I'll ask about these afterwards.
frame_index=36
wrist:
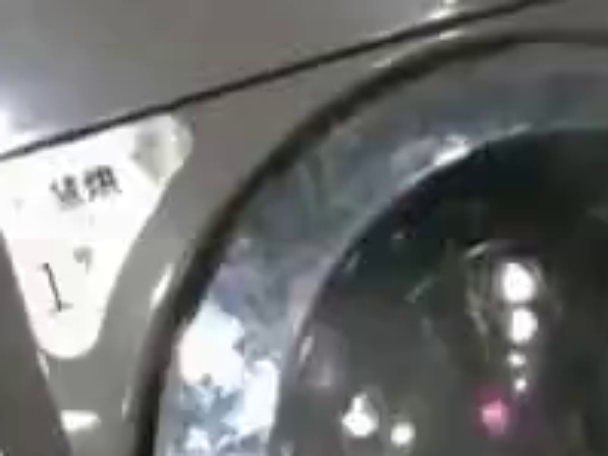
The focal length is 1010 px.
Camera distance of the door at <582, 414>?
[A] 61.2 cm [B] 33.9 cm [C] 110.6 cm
A
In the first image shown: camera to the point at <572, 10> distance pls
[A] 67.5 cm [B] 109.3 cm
A
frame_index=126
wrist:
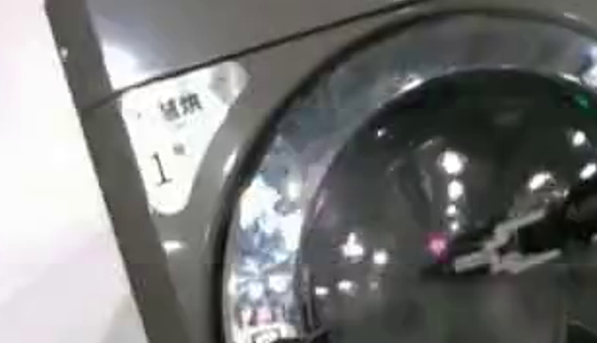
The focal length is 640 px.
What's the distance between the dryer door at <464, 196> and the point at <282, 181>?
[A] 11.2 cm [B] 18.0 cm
B
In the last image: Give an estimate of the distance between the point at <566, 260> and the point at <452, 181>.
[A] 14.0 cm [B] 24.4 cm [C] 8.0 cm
A
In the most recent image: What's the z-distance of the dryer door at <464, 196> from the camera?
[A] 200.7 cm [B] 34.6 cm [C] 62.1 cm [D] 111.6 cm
C
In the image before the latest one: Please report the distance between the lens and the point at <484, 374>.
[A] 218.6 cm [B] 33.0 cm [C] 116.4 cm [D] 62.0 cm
D
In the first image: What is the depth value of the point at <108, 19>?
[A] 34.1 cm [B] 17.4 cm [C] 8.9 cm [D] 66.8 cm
D
